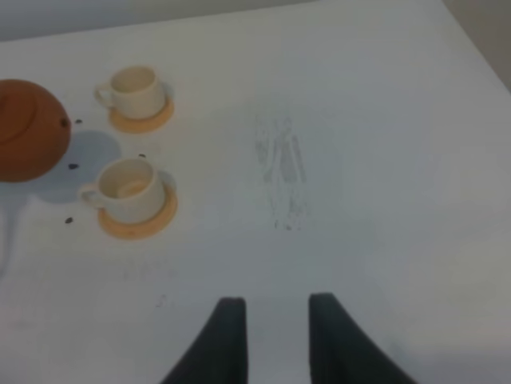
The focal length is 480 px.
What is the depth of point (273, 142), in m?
0.487
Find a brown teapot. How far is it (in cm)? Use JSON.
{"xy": [25, 133], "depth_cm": 34.4}
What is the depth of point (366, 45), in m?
0.586
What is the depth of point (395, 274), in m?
0.377
